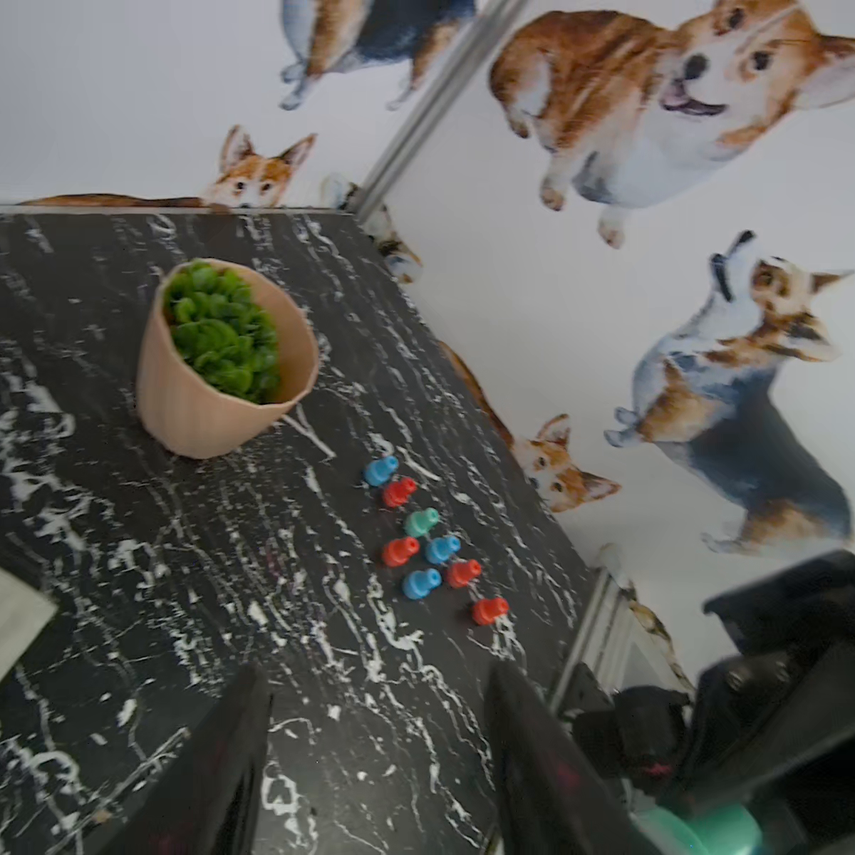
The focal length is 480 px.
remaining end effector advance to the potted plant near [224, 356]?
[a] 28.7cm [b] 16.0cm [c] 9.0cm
a
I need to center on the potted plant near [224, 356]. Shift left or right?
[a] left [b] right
a
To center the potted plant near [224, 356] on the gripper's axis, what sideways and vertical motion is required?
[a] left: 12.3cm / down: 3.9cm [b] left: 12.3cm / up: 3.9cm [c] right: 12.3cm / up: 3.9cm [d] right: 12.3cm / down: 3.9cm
a
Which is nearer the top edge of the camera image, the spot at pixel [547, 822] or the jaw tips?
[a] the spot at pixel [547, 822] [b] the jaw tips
b
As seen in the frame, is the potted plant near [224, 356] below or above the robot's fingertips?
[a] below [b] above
b
